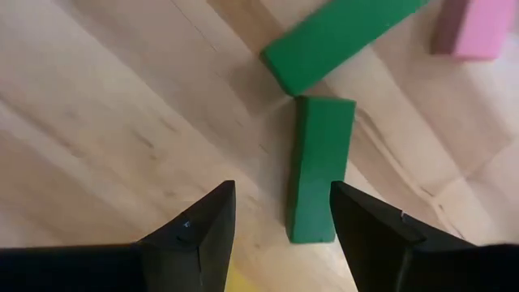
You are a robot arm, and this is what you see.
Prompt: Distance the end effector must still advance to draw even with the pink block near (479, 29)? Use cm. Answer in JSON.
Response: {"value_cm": 5.2}

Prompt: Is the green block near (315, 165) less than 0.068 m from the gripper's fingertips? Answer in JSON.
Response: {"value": true}

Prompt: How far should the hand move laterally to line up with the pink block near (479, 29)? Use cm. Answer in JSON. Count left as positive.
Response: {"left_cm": -10.0}

